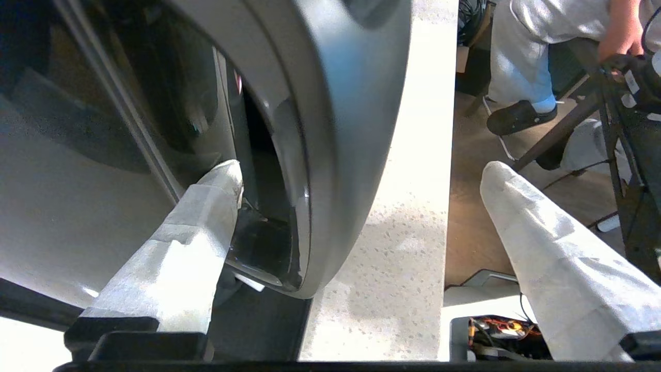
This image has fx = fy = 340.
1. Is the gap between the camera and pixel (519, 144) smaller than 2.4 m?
Yes
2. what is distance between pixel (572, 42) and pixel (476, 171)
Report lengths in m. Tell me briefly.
The direct distance between pixel (572, 42) and pixel (476, 171) works out to 0.55 m.
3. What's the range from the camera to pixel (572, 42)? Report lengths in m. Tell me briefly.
From the lens, pixel (572, 42) is about 1.00 m away.
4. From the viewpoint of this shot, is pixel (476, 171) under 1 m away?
No
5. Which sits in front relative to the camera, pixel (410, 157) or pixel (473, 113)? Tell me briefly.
Of pixel (410, 157) and pixel (473, 113), the shallower in depth is pixel (410, 157).
